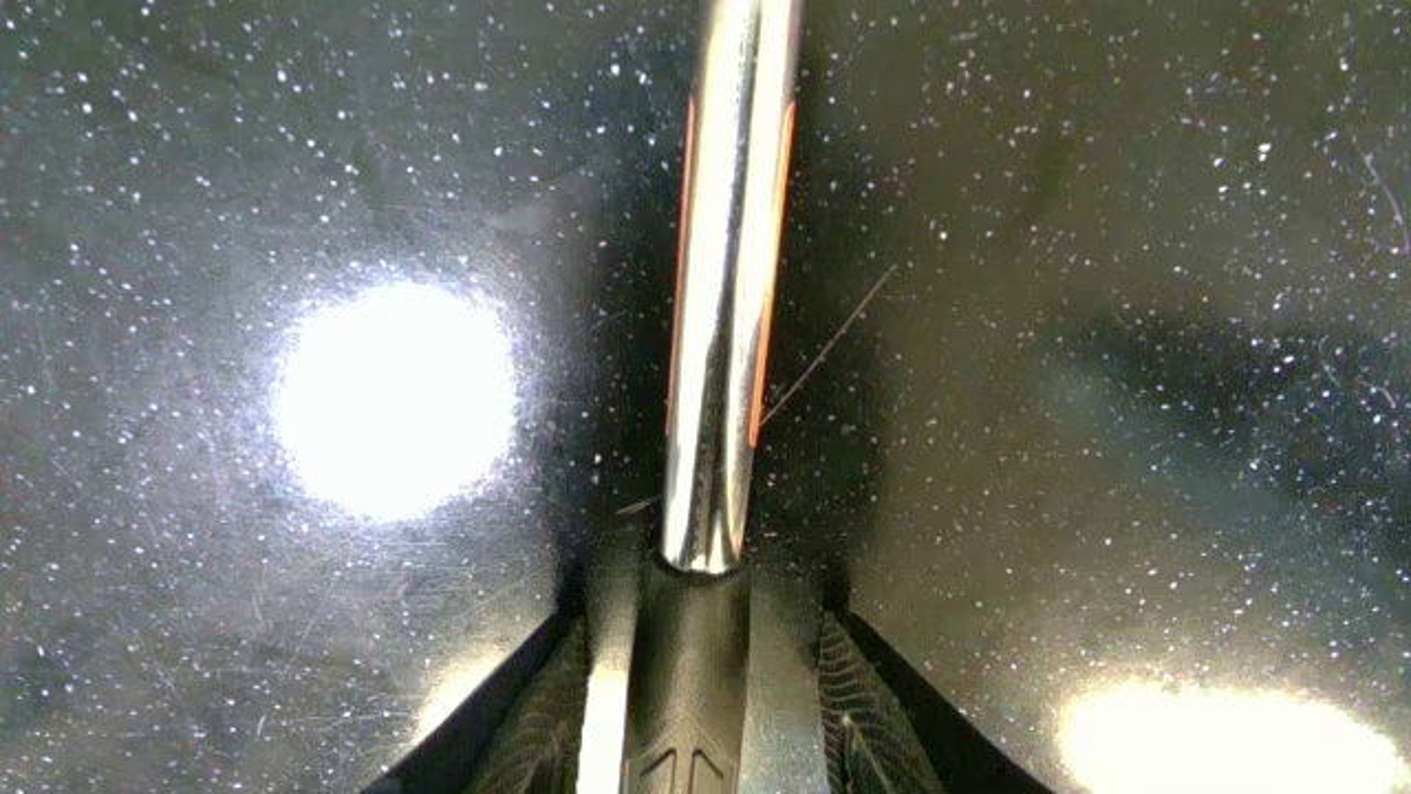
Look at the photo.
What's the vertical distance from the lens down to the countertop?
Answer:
around 8.3 centimeters
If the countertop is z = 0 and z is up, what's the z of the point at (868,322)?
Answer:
around 0.0 centimeters
